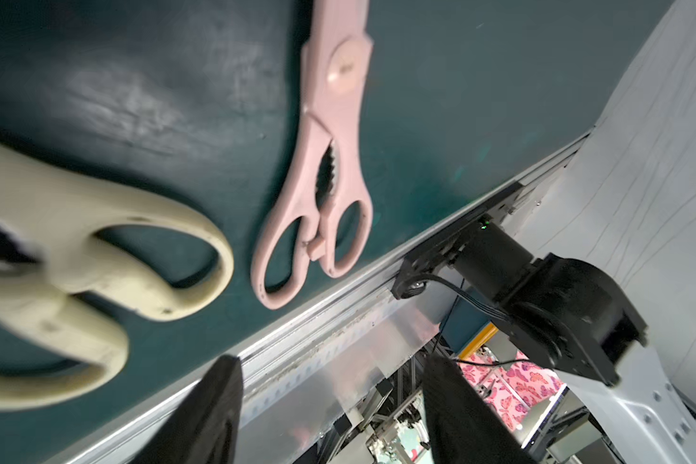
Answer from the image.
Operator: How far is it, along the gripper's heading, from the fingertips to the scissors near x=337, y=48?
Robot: 4.3 centimeters.
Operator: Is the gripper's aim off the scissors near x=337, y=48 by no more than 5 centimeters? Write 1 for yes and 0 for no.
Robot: 0
